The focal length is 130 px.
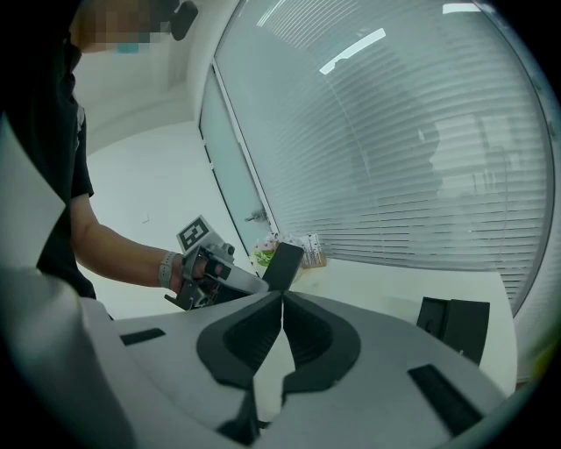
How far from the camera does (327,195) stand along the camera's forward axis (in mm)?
457

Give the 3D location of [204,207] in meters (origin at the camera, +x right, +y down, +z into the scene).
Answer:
(-0.868, -0.178, 1.374)

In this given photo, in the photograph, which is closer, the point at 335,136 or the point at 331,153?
the point at 335,136

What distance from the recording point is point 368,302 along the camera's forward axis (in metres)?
0.27

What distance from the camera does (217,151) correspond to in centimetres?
106.8

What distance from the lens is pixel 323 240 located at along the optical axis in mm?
557

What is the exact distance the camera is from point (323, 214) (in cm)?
50.5

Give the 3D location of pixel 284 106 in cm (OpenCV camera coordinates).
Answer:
(1.2, -45.0, 41.4)

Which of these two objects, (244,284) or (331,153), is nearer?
(244,284)

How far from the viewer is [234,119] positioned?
658 millimetres

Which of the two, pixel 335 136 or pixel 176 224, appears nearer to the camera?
pixel 335 136

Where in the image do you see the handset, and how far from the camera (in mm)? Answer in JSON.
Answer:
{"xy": [283, 262], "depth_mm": 202}

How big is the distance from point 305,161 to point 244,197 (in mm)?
624

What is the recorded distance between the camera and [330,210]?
473 mm

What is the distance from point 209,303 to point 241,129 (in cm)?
84.2

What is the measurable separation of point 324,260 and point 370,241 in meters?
0.19

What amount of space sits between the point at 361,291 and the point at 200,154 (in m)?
1.87

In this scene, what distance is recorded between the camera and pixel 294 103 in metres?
0.38
